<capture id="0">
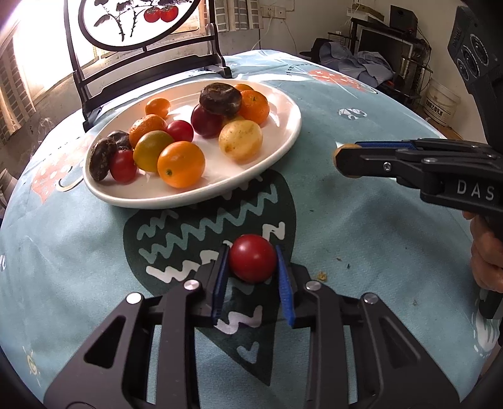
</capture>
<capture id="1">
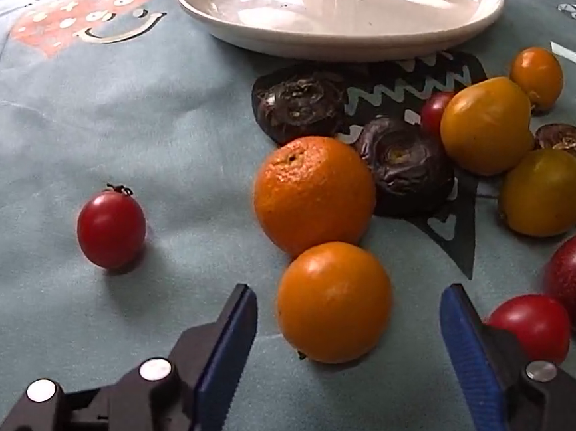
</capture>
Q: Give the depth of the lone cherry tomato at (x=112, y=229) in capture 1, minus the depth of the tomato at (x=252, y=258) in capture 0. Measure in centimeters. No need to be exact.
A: 4
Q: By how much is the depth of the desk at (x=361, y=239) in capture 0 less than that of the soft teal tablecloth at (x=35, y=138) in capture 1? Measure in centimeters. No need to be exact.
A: 6
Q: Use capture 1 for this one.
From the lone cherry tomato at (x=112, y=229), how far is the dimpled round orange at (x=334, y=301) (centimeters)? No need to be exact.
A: 9
